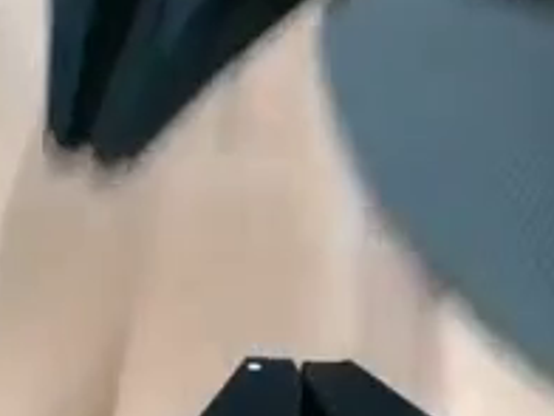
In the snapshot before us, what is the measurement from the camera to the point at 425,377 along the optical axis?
0.263 meters

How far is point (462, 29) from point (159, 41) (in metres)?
0.198

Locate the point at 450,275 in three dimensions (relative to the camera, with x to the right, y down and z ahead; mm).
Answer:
(53, 21, 287)

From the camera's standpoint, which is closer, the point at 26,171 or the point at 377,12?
the point at 26,171

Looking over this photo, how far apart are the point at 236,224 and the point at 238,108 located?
53mm

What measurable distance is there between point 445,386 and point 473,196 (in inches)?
2.92

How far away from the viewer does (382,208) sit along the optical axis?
0.302 meters

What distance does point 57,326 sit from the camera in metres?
0.255

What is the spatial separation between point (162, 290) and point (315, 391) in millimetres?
179

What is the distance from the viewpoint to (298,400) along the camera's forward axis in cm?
9.1

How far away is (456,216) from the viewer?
0.996 ft

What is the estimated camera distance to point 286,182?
0.994ft

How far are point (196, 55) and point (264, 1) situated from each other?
0.020m

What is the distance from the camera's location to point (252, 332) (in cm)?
26.4

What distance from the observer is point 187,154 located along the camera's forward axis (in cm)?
30.6

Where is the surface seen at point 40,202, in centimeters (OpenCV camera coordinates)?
(-7.4, -0.2, 28.3)

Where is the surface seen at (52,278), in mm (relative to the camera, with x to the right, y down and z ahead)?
(-66, 21, 265)

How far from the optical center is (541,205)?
0.312 metres

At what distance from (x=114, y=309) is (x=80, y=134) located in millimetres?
78
